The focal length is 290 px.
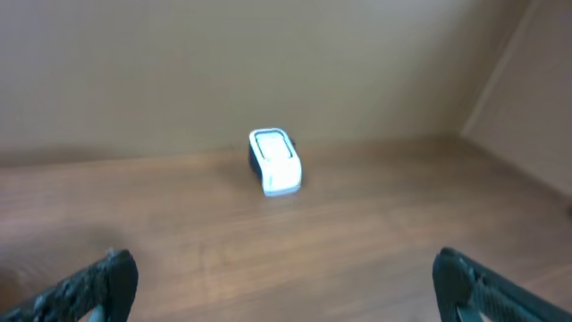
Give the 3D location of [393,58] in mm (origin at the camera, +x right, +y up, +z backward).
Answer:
(276, 268, -749)

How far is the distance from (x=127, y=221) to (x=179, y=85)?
0.283 metres

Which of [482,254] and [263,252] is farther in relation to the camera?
[482,254]

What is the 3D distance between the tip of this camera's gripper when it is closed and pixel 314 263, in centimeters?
41.1

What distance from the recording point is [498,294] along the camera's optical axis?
0.068 meters

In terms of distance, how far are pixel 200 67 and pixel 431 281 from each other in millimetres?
583

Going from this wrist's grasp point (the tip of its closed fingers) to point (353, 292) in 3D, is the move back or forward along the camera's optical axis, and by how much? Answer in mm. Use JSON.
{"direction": "forward", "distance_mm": 351}

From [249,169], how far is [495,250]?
53.1 cm

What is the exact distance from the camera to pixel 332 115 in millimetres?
788

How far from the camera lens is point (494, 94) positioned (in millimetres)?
940

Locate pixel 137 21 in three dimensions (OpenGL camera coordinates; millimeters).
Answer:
(-263, 245, -503)

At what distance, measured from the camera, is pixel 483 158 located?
0.893 meters

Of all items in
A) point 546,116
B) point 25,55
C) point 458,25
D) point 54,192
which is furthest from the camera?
point 546,116

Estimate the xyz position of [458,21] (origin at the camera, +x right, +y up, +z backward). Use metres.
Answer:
(0.452, 0.368, -0.755)

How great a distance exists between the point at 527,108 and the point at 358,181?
612 millimetres

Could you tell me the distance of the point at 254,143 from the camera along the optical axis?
0.618 meters

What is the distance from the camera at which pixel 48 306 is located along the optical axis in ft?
0.201

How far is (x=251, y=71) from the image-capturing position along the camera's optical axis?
0.634 m

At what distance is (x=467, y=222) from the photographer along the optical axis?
0.624 m

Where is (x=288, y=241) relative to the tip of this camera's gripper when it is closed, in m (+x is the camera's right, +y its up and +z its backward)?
(0.003, -0.107, -0.416)

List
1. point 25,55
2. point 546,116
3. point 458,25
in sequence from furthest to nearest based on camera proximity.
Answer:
1. point 546,116
2. point 458,25
3. point 25,55

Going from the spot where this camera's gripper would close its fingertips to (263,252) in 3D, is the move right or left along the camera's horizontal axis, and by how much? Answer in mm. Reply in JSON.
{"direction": "left", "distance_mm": 39}

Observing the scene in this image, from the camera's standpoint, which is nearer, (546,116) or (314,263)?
(314,263)

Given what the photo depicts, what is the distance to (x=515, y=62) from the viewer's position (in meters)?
0.880

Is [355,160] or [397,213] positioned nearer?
[397,213]

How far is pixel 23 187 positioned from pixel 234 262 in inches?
16.70

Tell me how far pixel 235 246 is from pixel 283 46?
1.387 feet
